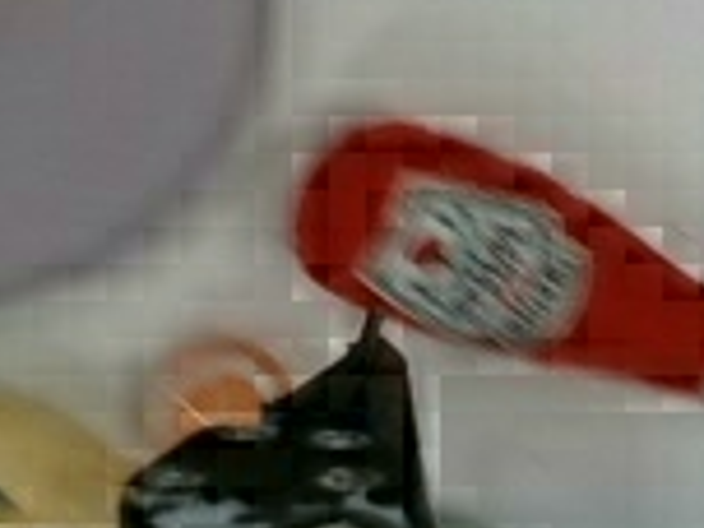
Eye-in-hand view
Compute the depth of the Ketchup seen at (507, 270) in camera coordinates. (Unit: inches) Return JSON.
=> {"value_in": 20.2}
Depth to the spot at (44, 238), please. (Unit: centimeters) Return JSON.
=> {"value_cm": 53.1}
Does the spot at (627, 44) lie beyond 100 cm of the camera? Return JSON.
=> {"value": false}
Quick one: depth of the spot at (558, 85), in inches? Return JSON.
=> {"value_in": 21.2}
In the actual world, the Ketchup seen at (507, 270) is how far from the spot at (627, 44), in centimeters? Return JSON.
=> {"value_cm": 10.2}
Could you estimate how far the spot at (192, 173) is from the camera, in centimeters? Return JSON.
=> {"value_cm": 53.5}
